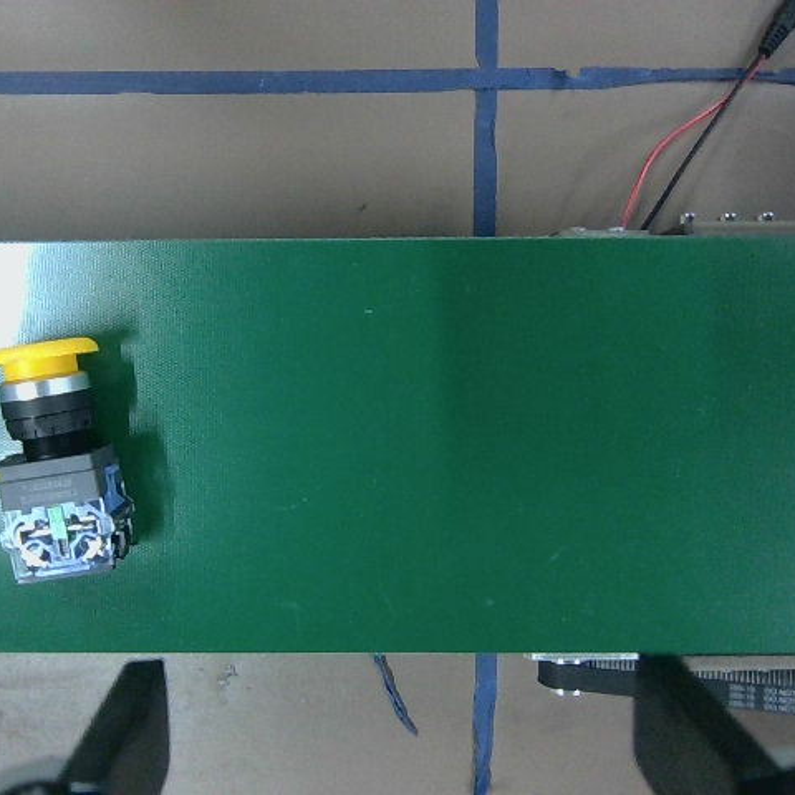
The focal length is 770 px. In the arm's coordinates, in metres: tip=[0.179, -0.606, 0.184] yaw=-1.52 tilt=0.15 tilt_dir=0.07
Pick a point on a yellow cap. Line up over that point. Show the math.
Yellow cap: at (40, 360)
Going straight down, the gripper lands at: (375, 567)
Error right in the picture ≈ -0.111 m
Error up in the picture ≈ 0.077 m
Picture right, in the arm's axes = (cos(yaw), sin(yaw)) = (cos(-1.52), sin(-1.52)) = (0.051, -0.999)
Picture up, in the arm's axes = (-sin(yaw), cos(yaw)) = (0.999, 0.051)
Move = error right * picture right + error up * picture up = -0.111 * (0.051, -0.999) + 0.077 * (0.999, 0.051) = (0.071, 0.115) m
New position = tip + move = (0.179, -0.606) + (0.071, 0.115) = (0.250, -0.491) m
Distance to move = sqrt(0.071^2 + 0.115^2) = 0.135 m
Lined up to begin with (within 0.02 m)? 0.135 >= 0.02, so no
